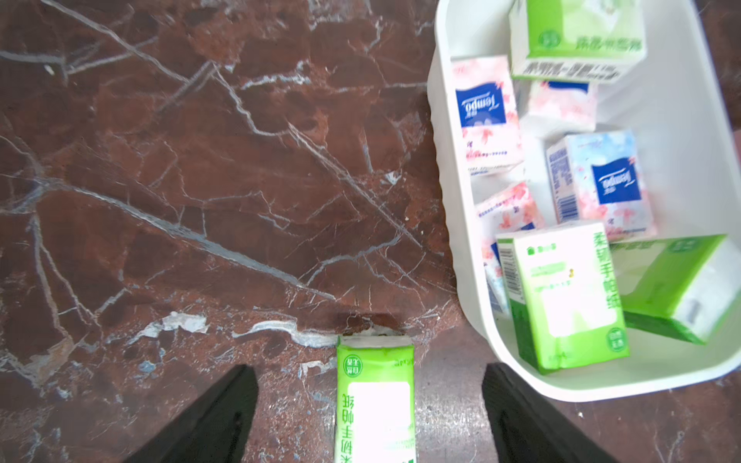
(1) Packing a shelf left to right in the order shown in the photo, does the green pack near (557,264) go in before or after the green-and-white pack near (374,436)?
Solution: After.
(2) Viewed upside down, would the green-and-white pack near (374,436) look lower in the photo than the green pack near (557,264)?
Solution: No.
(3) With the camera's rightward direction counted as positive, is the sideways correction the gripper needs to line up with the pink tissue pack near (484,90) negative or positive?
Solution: Positive.
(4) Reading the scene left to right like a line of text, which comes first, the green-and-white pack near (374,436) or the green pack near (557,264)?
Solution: The green-and-white pack.
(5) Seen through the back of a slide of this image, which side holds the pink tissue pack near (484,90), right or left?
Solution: Left.
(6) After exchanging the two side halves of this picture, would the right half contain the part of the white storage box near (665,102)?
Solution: No.
